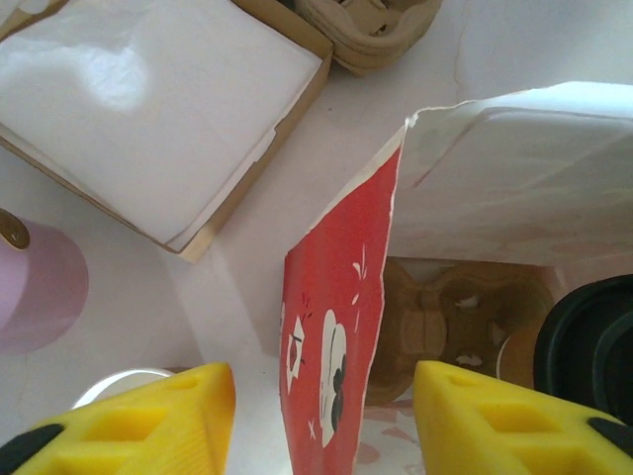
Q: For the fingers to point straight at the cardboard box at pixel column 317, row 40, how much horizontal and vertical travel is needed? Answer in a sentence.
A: Jog 3 millimetres to the left and 80 millimetres up.
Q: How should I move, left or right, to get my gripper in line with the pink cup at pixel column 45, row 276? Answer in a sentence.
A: That's left.
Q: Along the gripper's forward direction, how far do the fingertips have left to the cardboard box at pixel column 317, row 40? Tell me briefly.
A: 289 millimetres forward.
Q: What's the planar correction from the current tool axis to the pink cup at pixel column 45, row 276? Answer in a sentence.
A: The sideways and vertical offset from the gripper's axis to the pink cup at pixel column 45, row 276 is 189 millimetres to the left and 66 millimetres down.
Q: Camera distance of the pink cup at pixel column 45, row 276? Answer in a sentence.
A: I'd estimate 263 millimetres.
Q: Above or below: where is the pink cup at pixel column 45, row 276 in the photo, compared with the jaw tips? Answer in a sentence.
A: In the photo, the pink cup at pixel column 45, row 276 is above the jaw tips.
